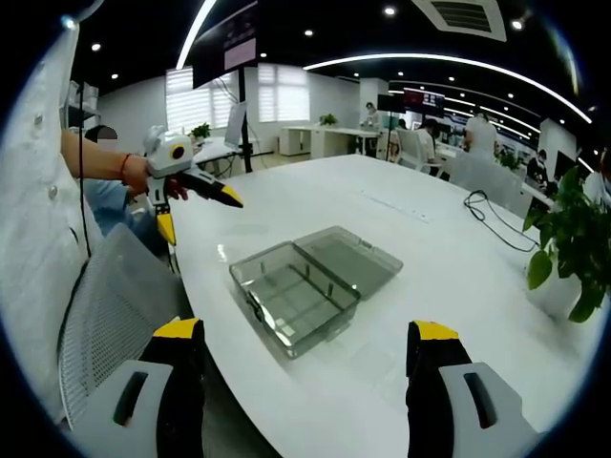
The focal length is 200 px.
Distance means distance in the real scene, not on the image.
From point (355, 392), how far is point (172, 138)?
16.46 inches

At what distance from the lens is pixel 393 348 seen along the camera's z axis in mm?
213

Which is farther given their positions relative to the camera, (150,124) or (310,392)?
(150,124)

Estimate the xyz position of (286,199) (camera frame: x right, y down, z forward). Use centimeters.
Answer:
(-5.8, -10.2, 60.4)

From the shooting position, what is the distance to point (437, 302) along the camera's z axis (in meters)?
0.27

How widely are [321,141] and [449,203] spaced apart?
3.62 meters

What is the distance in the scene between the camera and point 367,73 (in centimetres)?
441.1

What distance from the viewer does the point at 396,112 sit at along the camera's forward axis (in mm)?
2923

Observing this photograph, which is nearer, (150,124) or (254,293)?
(254,293)

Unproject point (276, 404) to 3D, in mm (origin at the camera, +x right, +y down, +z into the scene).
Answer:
(-32, 184, 159)

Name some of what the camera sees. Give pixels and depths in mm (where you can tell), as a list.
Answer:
- box (310, 286): 312 mm
- mesh chair (115, 296)

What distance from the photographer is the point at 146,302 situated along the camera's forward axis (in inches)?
7.84

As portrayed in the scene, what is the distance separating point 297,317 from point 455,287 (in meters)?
0.29

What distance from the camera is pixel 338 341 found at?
0.23 m

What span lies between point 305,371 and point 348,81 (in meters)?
7.50

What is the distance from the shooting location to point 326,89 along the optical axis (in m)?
5.08

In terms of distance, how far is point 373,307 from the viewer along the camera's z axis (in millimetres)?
274
